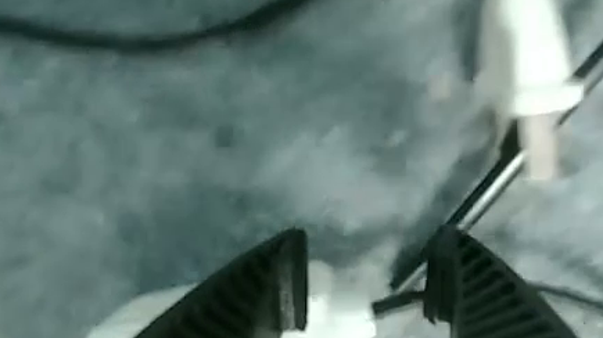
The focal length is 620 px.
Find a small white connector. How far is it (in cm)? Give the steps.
Position in the image: (528, 69)
Endpoints: (483, 48), (564, 28)
Size in pixels = sqrt((564 - 483)^2 + (48 - 28)^2) = 83 px
Real size ≈ 1.7 cm
Depth = focal length * real size / size in pixels = 620 * 1.7 / 83 = 12.7 cm
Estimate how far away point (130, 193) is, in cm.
14.5
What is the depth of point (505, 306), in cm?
9.8
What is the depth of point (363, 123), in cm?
13.8
